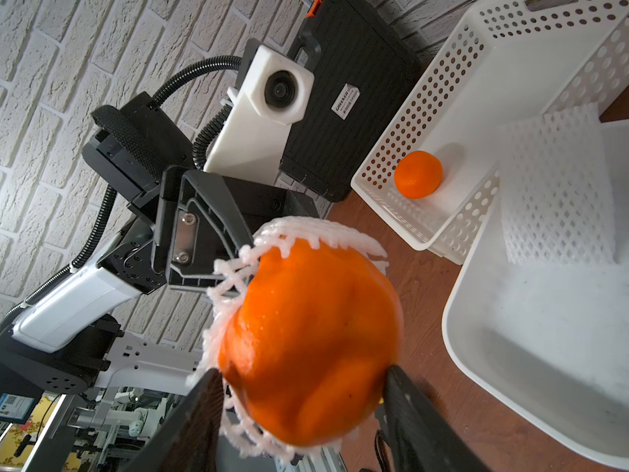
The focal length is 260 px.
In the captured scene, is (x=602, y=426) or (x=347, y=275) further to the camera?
(x=602, y=426)

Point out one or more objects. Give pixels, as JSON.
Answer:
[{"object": "empty net", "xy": [556, 187]}]

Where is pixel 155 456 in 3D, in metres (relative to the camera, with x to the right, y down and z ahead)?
(-0.037, 0.048, 0.060)

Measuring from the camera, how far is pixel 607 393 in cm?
22.1

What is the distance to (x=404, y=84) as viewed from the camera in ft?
2.01

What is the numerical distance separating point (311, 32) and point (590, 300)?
0.59 metres

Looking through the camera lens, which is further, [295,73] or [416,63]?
[416,63]

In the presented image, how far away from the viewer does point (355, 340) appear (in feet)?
0.29

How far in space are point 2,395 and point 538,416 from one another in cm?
55.0

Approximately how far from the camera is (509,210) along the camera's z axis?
281 mm

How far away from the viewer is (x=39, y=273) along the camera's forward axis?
1.950 feet

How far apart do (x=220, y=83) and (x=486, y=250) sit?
63.4 centimetres

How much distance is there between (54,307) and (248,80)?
1.033 feet

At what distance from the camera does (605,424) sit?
215 millimetres

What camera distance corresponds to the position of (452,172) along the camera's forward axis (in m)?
0.44

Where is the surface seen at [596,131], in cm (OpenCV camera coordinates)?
(24.0, -8.3, 23.4)

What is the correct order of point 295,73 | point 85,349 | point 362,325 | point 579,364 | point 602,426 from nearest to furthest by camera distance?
point 362,325 < point 295,73 < point 602,426 < point 579,364 < point 85,349

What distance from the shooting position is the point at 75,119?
1.773 feet
